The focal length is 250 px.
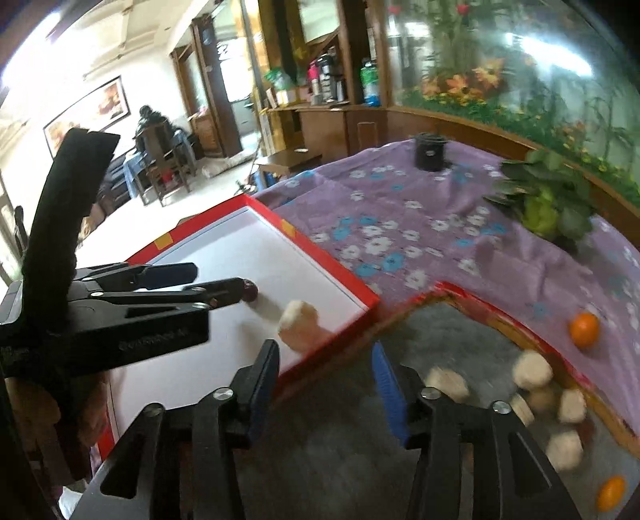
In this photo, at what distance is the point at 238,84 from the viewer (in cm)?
294.4

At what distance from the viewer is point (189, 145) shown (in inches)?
101.67

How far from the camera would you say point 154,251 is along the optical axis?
28.1 centimetres

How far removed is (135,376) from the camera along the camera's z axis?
0.171m

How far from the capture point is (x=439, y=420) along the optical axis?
61 mm

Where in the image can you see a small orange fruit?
(610, 493)

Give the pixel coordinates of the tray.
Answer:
(320, 248)

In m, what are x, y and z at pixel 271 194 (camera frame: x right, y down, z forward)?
(-0.078, -0.138, 0.355)

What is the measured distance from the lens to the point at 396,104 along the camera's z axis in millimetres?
1069

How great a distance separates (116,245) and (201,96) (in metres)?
2.702

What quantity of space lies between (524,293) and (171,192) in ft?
11.483

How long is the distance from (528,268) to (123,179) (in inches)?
178.91

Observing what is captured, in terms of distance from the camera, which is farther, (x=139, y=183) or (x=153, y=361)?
(x=139, y=183)

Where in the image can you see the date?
[250, 290]

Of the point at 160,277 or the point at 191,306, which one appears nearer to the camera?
the point at 191,306

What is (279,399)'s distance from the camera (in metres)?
0.153

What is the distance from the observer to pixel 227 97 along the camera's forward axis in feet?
8.354

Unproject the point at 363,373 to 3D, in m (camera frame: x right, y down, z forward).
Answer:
(0.028, 0.060, 0.160)

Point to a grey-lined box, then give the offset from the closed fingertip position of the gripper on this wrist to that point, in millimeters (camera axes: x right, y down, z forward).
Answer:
[472, 312], offset (120, -14, 44)

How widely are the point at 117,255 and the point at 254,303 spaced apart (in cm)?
256.2

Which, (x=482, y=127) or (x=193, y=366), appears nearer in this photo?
(x=193, y=366)
